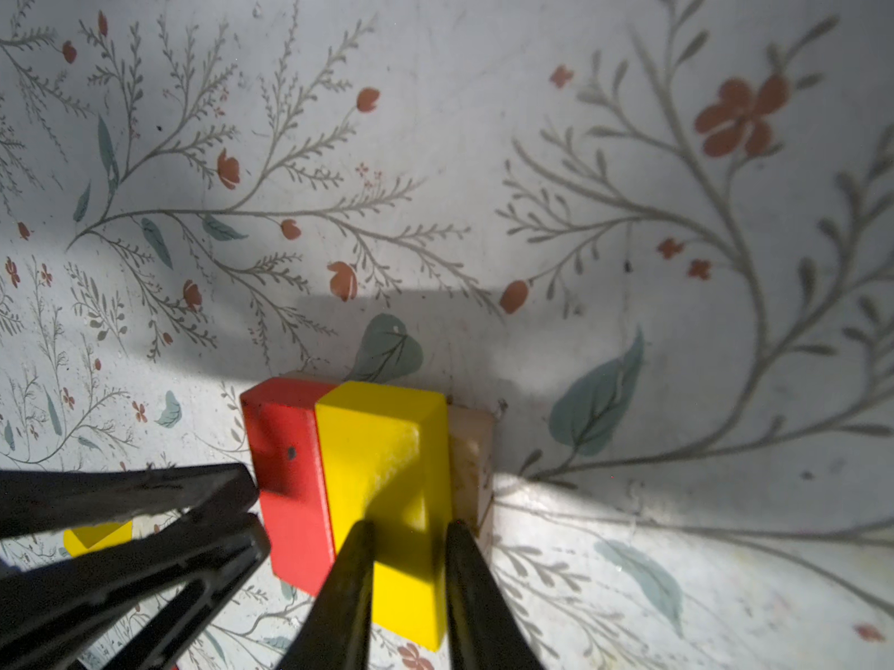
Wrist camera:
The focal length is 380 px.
[request] Compute the distance between the fingertips and the yellow oblong wooden brick @ (384, 429).
[reply] Around 3.1 centimetres, I'd say.
